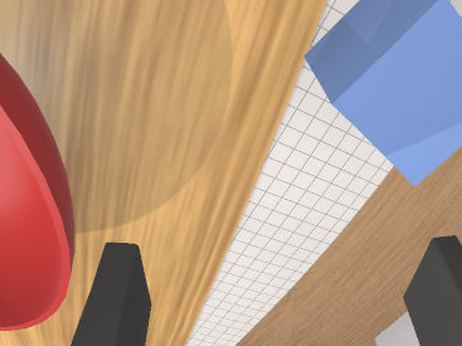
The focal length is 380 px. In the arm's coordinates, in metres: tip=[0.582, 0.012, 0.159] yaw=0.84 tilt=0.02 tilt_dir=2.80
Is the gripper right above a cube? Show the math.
Cube: pixel (408, 76)
Going straight down, the gripper lands at: (267, 143)
Gap right in the image ~ 0.032 m
Gap up in the image ~ 0.046 m
Image right, in the arm's axes = (cos(yaw), sin(yaw)) = (cos(0.84), sin(0.84)) = (0.667, 0.745)
Image up, in the arm's axes = (-sin(yaw), cos(yaw)) = (-0.745, 0.667)
Move = gap right * image right + gap up * image up = 0.032 * (0.667, 0.745) + 0.046 * (-0.745, 0.667) = (-0.013, 0.055) m
Target = tip + move = (0.582, 0.012) + (-0.013, 0.055) = (0.569, 0.067) m
Length of the move = sqrt((-0.013)**2 + 0.055**2) = 0.057 m
Lined up (within 0.02 m)? 0.057 >= 0.02, so no
